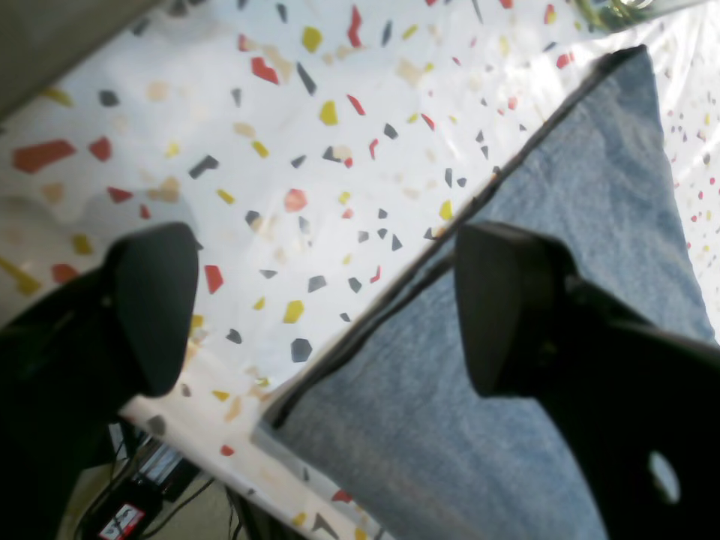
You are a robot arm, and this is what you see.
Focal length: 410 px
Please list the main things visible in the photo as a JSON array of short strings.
["blue-grey cloth", "white surface with coloured flecks", "two black gripper fingers", "grey object in the top left corner", "partly visible transparent object at the top right", "cables and dark equipment at the bottom left"]

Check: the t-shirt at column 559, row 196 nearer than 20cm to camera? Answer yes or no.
No

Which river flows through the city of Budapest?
The Danube

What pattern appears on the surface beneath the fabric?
Multicoloured terrazzo-like flecks

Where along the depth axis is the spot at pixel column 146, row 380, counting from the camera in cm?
8cm

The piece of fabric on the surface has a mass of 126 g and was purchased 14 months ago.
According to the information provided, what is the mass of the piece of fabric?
126 g

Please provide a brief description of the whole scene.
A piece of blue-grey fabric lies on a glossy white surface scattered with red, yellow and dark grey flecks. Two black gripper fingers extend into view from the left and right sides. Beyond the edge of the surface, at the bottom left, some cables and dark equipment can be seen.

